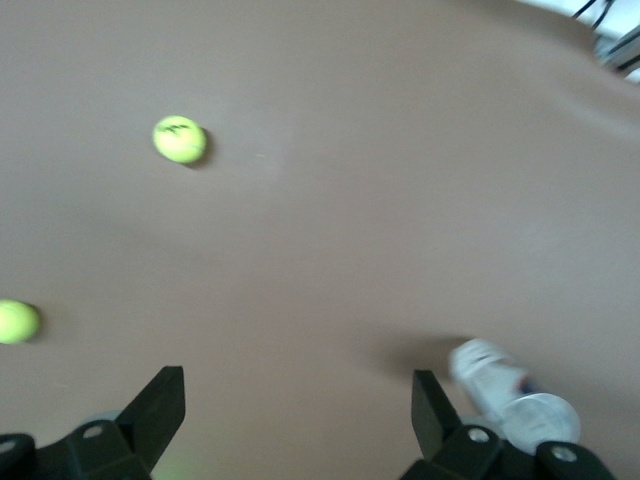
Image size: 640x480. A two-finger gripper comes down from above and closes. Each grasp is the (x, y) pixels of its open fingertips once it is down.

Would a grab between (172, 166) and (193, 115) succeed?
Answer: Yes

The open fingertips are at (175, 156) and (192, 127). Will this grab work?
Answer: No

